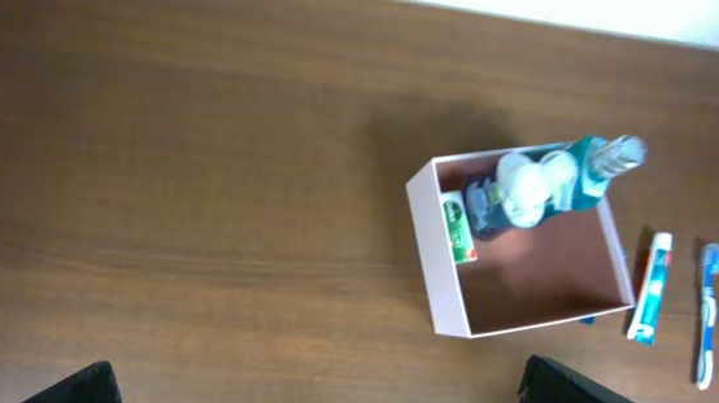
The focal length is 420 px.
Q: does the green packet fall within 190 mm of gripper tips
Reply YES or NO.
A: NO
